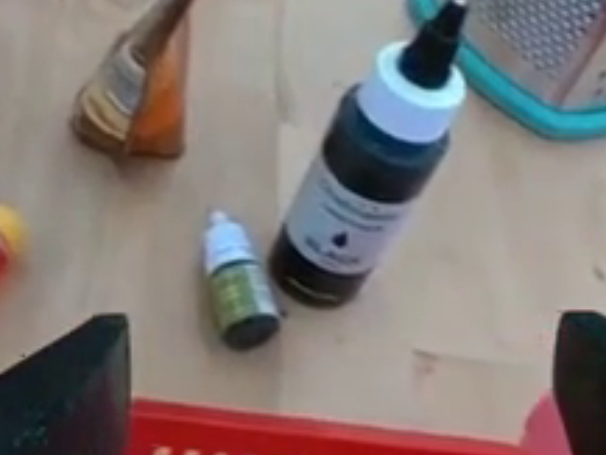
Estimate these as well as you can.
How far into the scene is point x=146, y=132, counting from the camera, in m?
I'd say 0.314 metres.

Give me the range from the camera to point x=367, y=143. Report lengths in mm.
Somewhere near 261 millimetres.

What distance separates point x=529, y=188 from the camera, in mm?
Point x=529, y=188 sits about 389 millimetres away.

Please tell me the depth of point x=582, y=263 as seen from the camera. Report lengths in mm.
Around 370 millimetres.

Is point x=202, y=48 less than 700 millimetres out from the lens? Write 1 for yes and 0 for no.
1

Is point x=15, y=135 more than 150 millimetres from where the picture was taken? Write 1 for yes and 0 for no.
1

